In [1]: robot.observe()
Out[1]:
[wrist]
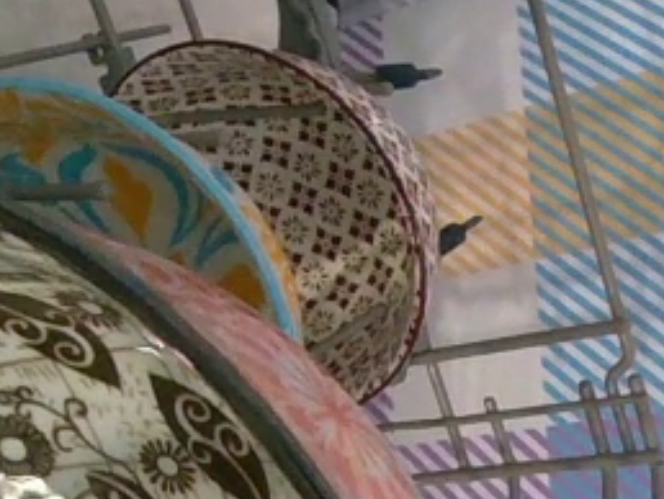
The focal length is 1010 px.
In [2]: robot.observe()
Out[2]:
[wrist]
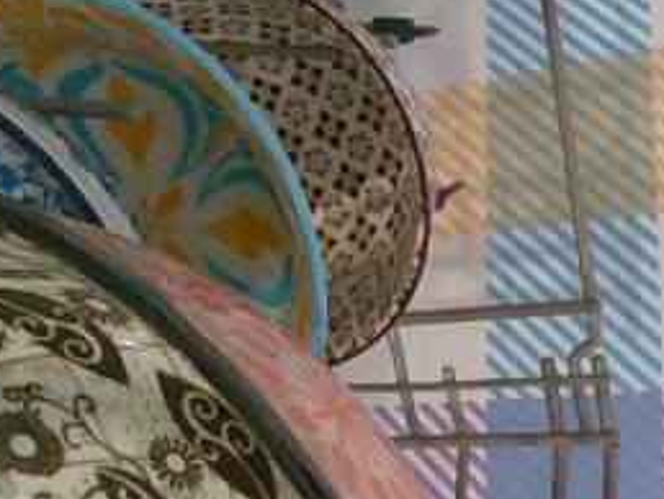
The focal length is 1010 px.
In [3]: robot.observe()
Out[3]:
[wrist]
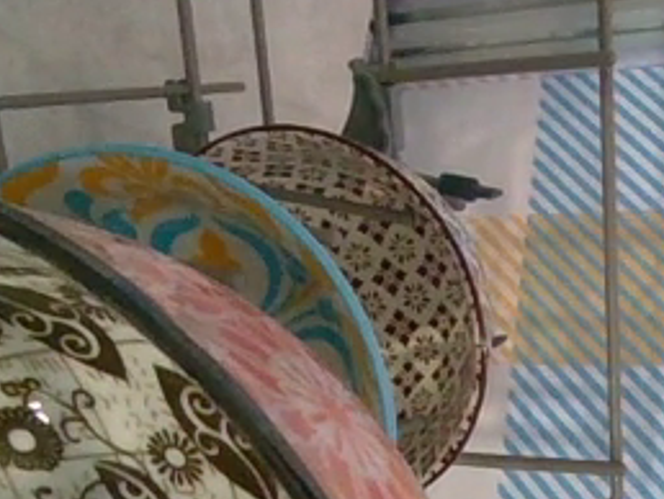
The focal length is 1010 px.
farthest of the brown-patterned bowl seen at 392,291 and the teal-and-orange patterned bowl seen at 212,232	The brown-patterned bowl.
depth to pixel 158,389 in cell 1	12.8 cm.
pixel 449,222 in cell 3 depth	27.4 cm.
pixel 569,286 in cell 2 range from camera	49.1 cm.
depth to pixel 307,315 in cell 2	20.7 cm.
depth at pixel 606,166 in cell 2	50.1 cm.
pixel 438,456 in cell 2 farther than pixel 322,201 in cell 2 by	21.6 cm.
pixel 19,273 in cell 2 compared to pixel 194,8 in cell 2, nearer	Pixel 19,273 in cell 2.
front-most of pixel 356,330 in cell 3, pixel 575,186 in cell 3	Pixel 356,330 in cell 3.
